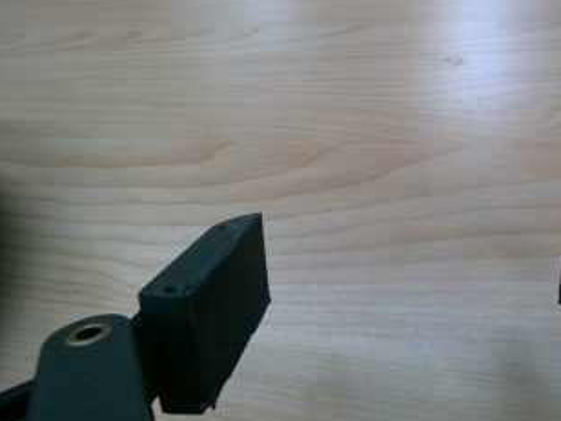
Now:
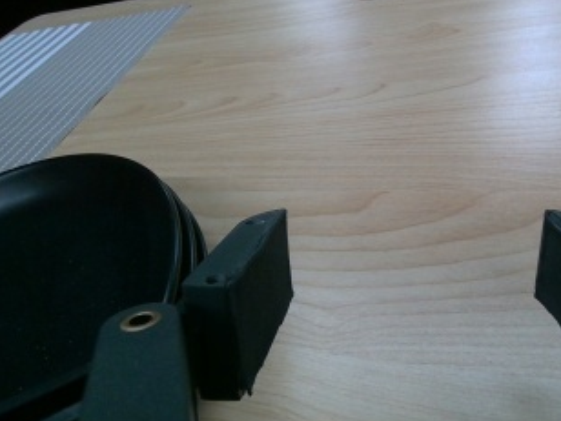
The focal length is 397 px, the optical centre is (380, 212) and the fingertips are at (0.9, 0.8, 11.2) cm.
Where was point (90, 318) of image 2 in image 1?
out of view
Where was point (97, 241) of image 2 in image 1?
out of view
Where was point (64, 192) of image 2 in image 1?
out of view
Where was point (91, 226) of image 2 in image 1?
out of view
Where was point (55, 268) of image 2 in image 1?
out of view
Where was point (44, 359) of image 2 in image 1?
out of view
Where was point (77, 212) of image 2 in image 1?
out of view
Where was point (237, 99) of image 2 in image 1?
[91, 35]
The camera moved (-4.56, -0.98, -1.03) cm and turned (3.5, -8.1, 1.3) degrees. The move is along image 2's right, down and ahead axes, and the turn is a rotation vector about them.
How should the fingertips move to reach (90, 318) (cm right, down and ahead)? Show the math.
In image 1: out of view, so can't triangulate
Estimated depth ≈ 17.7 cm
Right of the camera ≈ -13.1 cm
Down from the camera ≈ 4.8 cm
From the fingertips = (right, down, depth) - fingertips = (-13.1, 4.8, 17.7) - (0.9, 0.8, 11.2) = (-14.0, 4.0, 6.5) cm
Between the fingers? no
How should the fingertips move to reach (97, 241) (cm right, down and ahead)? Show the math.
In image 1: out of view, so can't triangulate
Estimated depth ≈ 19.2 cm
Right of the camera ≈ -13.9 cm
Down from the camera ≈ 1.4 cm
From the fingertips = (right, down, depth) - fingertips = (-13.9, 1.4, 19.2) - (0.9, 0.8, 11.2) = (-14.8, 0.6, 8.0) cm
Between the fingers? no
